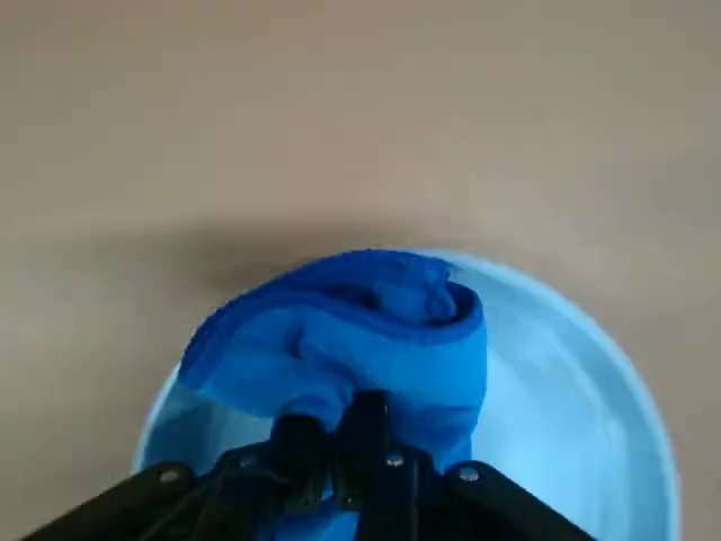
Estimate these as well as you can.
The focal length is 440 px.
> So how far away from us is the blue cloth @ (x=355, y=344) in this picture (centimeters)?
about 13.9 centimeters
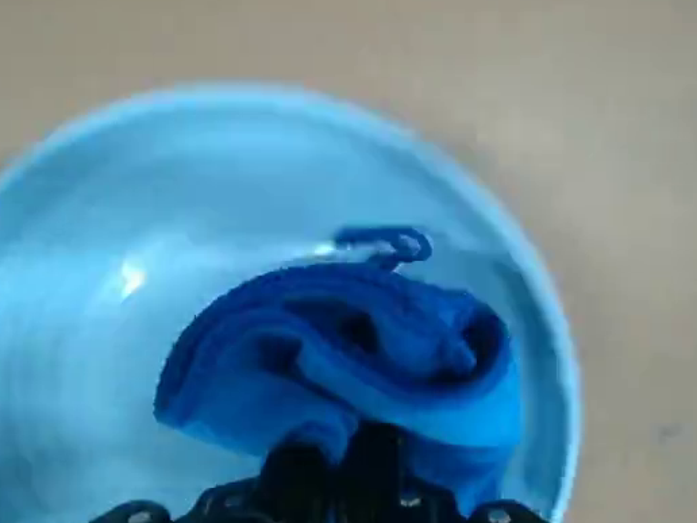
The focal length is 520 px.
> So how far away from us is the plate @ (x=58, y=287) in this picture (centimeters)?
about 16.9 centimeters
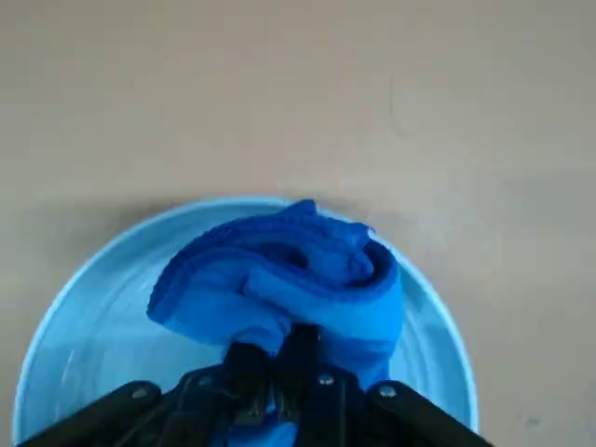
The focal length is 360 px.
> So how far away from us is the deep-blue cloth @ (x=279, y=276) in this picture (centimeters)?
about 13.7 centimeters
